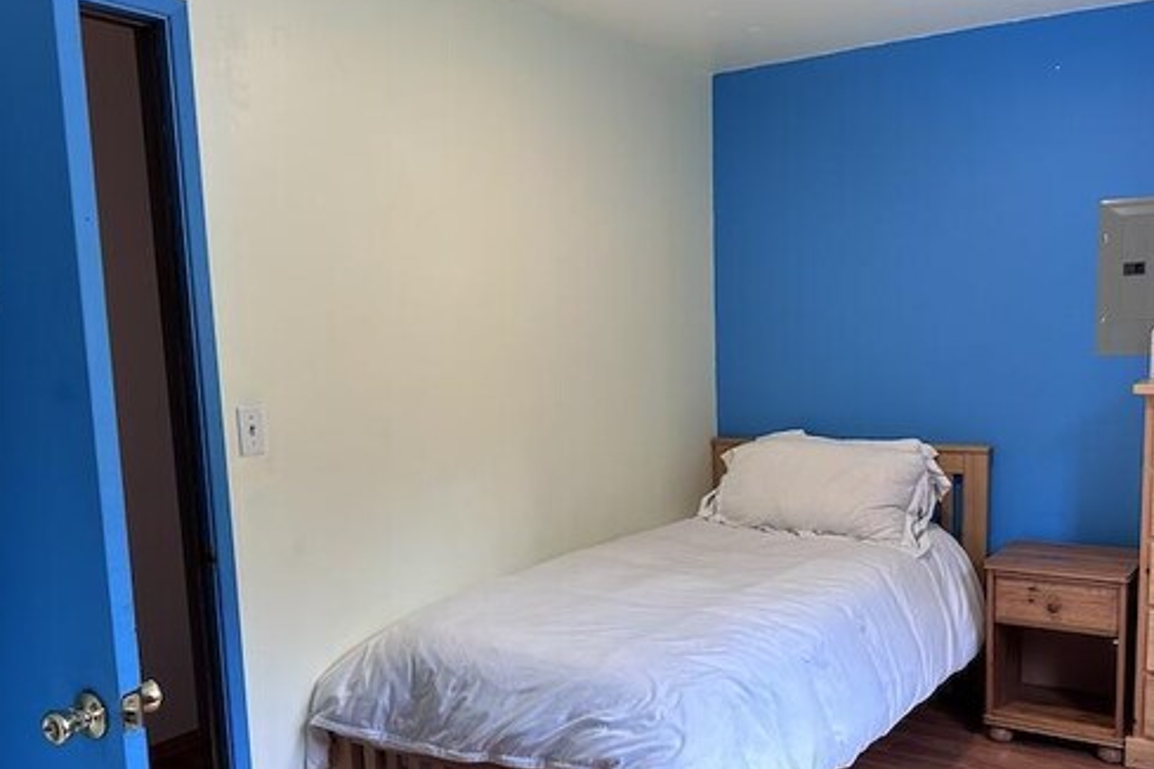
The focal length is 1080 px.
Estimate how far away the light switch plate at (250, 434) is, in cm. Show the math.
Opposite edges: (248, 405), (250, 457)
Real span ≈ 11.9 cm
Span in the image = √((250 − 248)² + (457 − 405)²) = 52 px
Depth = focal length × real span ÷ span in the image = 1080 × 11.9 ÷ 52 = 247.2 cm
